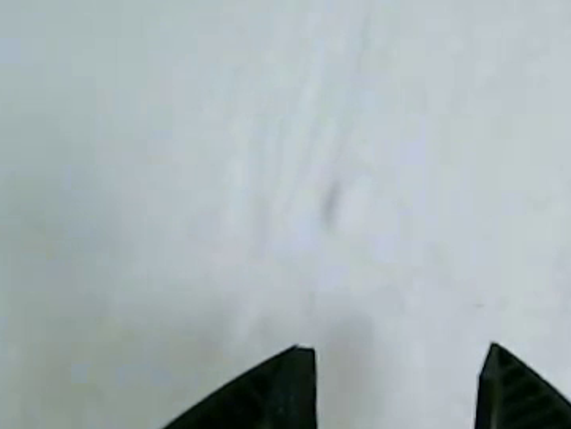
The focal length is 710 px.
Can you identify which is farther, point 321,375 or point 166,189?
point 166,189

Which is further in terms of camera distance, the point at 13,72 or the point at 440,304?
the point at 13,72

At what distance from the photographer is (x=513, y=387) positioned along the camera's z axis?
0.380 feet

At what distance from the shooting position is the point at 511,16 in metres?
0.207

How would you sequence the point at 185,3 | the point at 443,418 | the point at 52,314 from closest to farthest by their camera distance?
the point at 443,418 → the point at 52,314 → the point at 185,3

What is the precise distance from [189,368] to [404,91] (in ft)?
0.316

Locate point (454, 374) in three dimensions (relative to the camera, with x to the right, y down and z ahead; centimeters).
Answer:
(4.0, 3.8, 16.4)

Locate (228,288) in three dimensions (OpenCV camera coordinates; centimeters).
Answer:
(-1.5, 1.9, 18.6)

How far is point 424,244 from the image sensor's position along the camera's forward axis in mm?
181

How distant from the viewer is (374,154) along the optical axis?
19.6 cm

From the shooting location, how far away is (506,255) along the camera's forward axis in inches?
6.87

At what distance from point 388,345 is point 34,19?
15.9 centimetres

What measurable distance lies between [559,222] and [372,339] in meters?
0.056

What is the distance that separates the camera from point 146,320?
0.613ft

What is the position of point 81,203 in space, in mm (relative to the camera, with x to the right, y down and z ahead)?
(-57, -3, 207)

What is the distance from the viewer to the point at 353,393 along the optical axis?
0.548ft

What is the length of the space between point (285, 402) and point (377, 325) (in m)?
0.060

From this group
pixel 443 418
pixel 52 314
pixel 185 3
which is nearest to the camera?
pixel 443 418

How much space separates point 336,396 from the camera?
0.549ft

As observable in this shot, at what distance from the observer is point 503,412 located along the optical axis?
0.355 ft

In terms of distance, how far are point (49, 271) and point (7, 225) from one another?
0.069 ft

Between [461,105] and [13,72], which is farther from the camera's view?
[13,72]

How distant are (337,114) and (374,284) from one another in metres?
0.053
